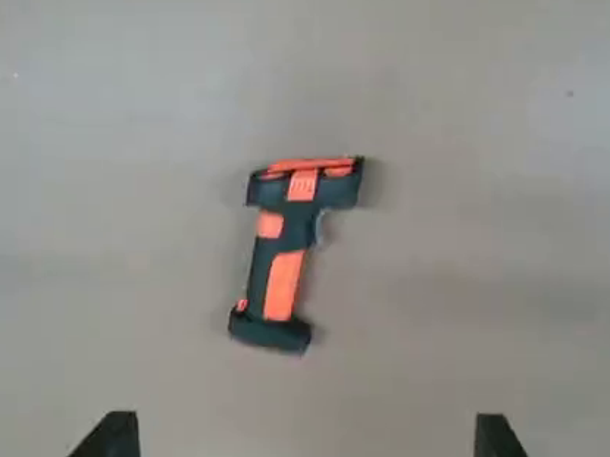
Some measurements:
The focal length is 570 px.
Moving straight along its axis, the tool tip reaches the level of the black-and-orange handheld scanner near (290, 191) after 13.4 in.
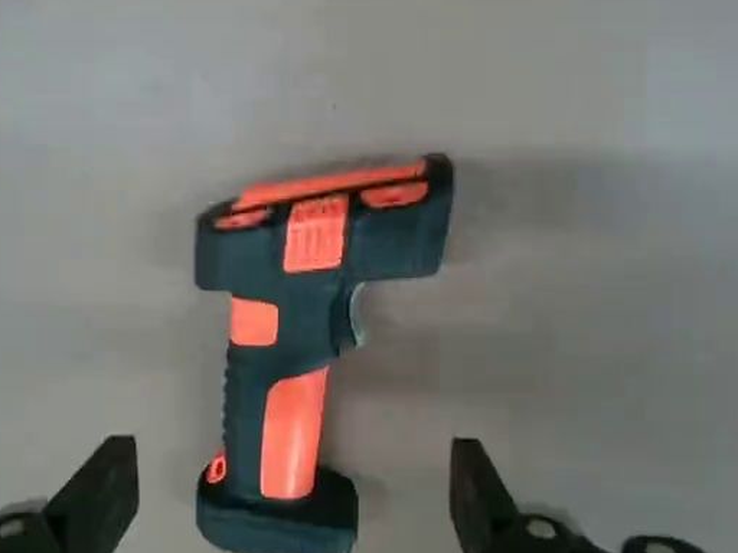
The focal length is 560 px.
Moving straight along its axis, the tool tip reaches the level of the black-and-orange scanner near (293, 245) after 2.1 in.
